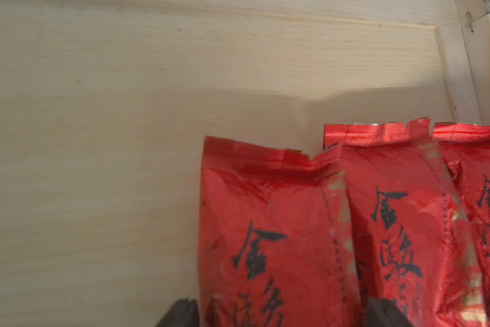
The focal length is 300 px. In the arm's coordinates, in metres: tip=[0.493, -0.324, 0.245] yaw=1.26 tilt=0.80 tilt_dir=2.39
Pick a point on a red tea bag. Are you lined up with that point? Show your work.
Red tea bag: pixel (265, 310)
Going straight down, the gripper lands at: (275, 307)
Error right in the picture ≈ -0.010 m
Error up in the picture ≈ 0.004 m
Picture right, in the arm's axes = (cos(yaw), sin(yaw)) = (cos(1.26), sin(1.26)) = (0.306, 0.952)
Picture up, in the arm's axes = (-sin(yaw), cos(yaw)) = (-0.952, 0.306)
Move = error right * picture right + error up * picture up = -0.010 * (0.306, 0.952) + 0.004 * (-0.952, 0.306) = (-0.007, -0.008) m
New position = tip + move = (0.493, -0.324) + (-0.007, -0.008) = (0.486, -0.332) m
Distance to move = sqrt((-0.007)^2 + (-0.008)^2) = 0.011 m
Lined up (within 0.02 m)? 0.011 < 0.02, so yes
